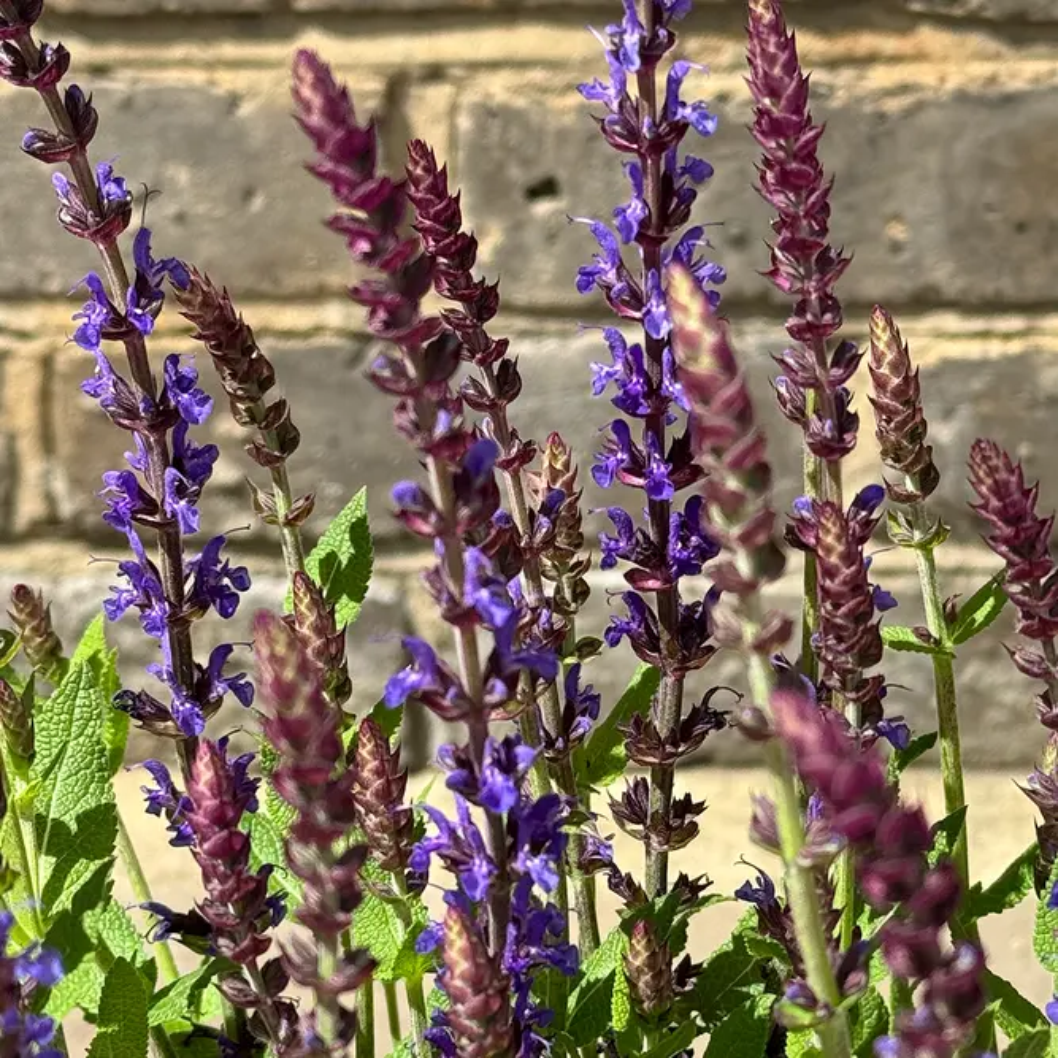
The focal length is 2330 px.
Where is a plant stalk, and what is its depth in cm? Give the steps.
Pixel: (548, 693)
Opposite edges: (490, 365), (586, 955)
Apparent size = sqrt((586 - 490)**2 + (955 - 365)**2) = 598 px
Real size ~ 14.5 cm
Depth = focal length * real size / apparent size = 2330 * 14.5 / 598 = 56.5 cm
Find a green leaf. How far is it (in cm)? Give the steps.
Pixel: (72, 787)
Opposite edges: (69, 904), (78, 660)
Apparent size = sqrt((78 - 69)**2 + (904 - 660)**2) = 244 px
Real size ~ 5.7 cm
Depth = focal length * real size / apparent size = 2330 * 5.7 / 244 = 54.4 cm
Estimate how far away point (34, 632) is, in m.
0.61
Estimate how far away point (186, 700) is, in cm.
53.7
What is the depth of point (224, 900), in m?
0.45
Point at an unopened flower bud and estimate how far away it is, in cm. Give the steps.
Pixel: (37, 633)
Opposite edges: (18, 584), (57, 684)
Apparent size = sqrt((57 - 18)**2 + (684 - 584)**2) = 107 px
Real size ~ 2.8 cm
Depth = focal length * real size / apparent size = 2330 * 2.8 / 107 = 61.0 cm
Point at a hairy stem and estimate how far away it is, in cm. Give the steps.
Pixel: (944, 701)
Opposite edges: (922, 502), (976, 943)
Apparent size = sqrt((976 - 922)**2 + (943 - 502)**2) = 444 px
Real size ~ 10.9 cm
Depth = focal length * real size / apparent size = 2330 * 10.9 / 444 = 57.2 cm
